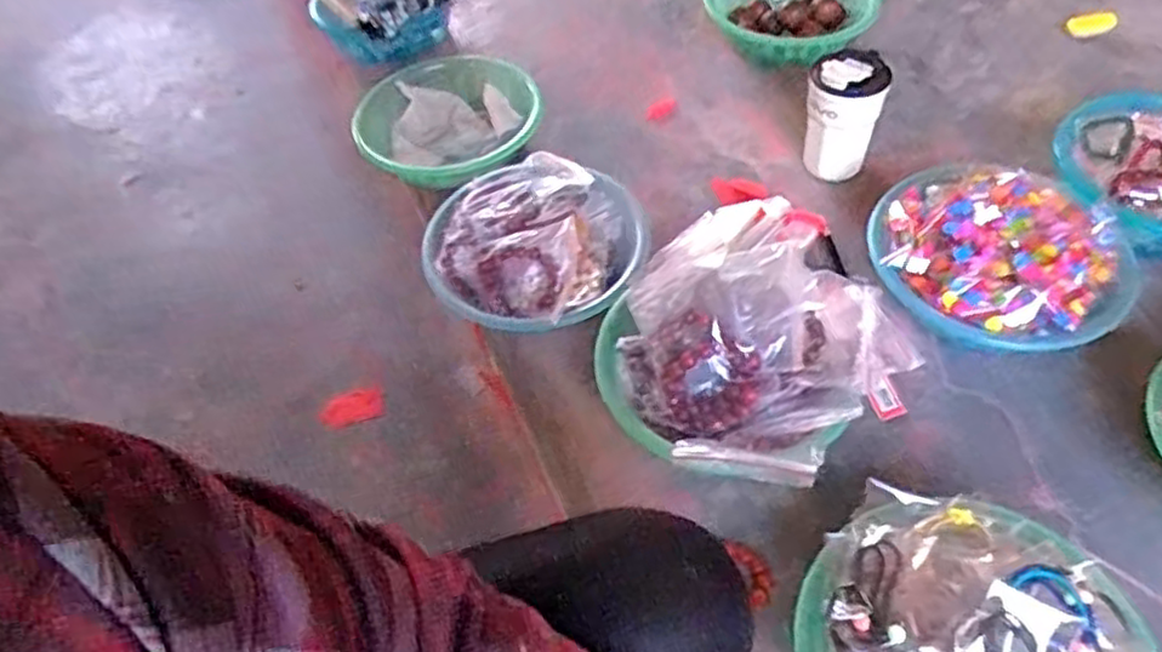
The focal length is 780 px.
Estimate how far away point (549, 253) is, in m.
0.81
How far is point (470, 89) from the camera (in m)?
0.98
